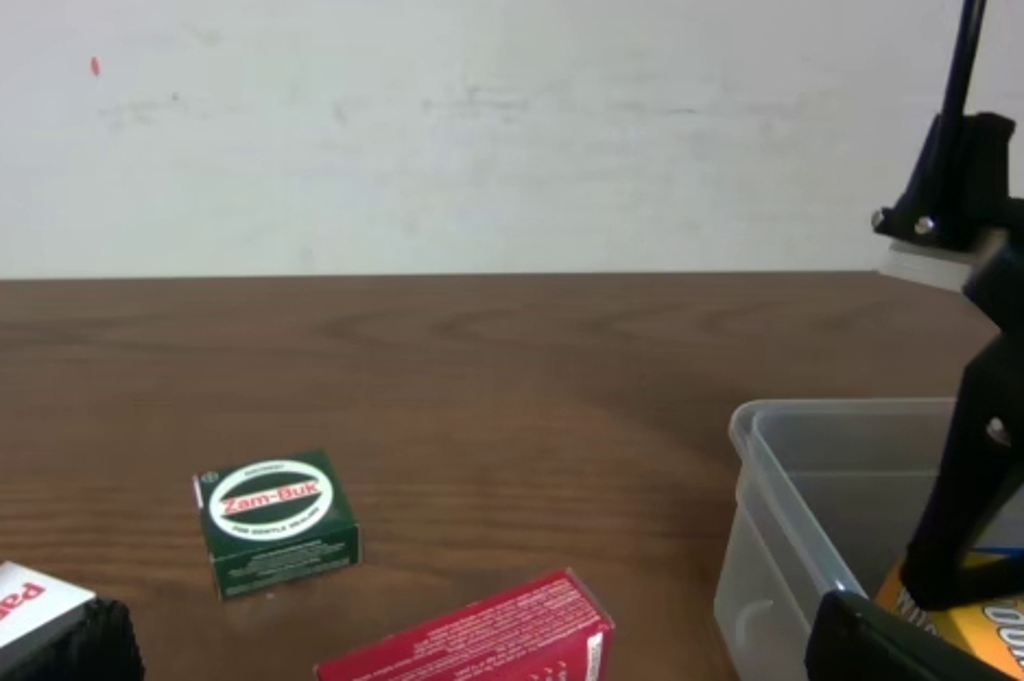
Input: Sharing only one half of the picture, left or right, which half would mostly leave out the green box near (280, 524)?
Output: Right.
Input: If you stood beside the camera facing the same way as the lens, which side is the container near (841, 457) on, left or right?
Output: Right.
